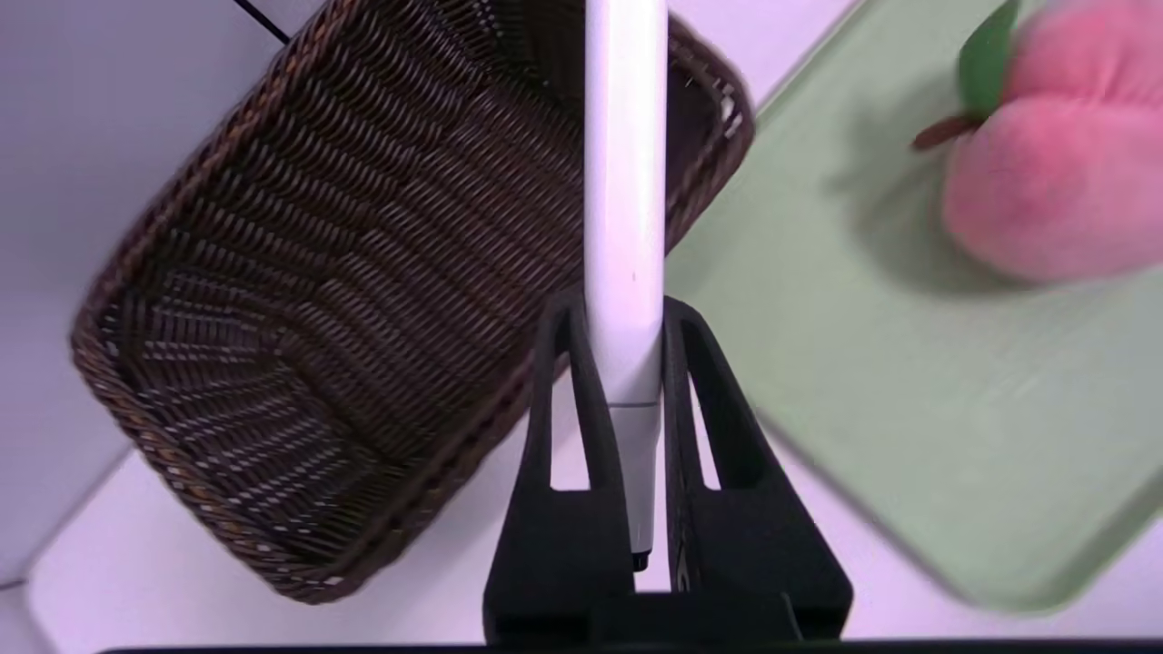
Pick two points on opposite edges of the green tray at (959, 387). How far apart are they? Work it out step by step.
True size ≈ 28.2 cm
Edges: (789, 87), (1126, 545)
Size in the image = √((1126 - 789)² + (545 - 87)²) = 569 px
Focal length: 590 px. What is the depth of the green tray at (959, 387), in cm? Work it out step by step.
Distance = focal length × true size / size in the image = 590 × 28.2 / 569 = 29.2 cm
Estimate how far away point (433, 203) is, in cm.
36.1
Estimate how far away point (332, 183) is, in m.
0.329
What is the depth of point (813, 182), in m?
0.325
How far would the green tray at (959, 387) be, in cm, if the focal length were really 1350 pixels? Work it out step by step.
Distance = focal length × true size / size in the image = 1350 × 28.2 / 569 = 66.9 cm
